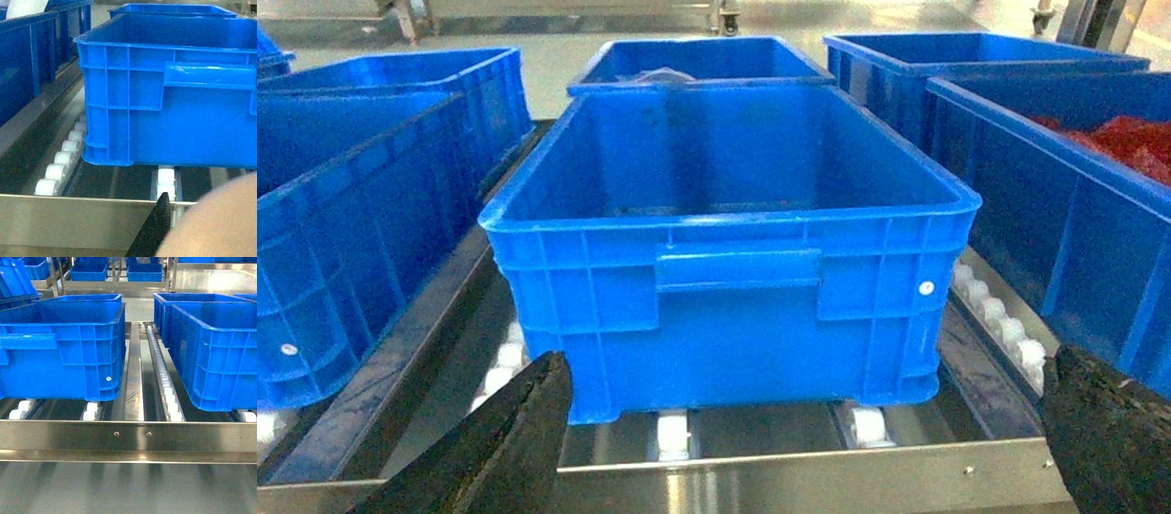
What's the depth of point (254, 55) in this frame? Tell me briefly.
In this image, the depth of point (254, 55) is roughly 34.8 cm.

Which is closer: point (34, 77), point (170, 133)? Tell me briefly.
Of the two, point (34, 77) and point (170, 133), the one nearest the camera is point (170, 133).

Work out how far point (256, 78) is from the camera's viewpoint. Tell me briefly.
Point (256, 78) appears at a camera distance of 34.9 cm.

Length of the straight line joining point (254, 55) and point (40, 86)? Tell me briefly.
Going straight from point (254, 55) to point (40, 86) covers 45.3 cm.

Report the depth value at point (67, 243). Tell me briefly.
Point (67, 243) appears at a camera distance of 36.9 cm.

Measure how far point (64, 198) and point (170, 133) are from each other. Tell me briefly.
From point (64, 198) to point (170, 133) it is 14.1 cm.

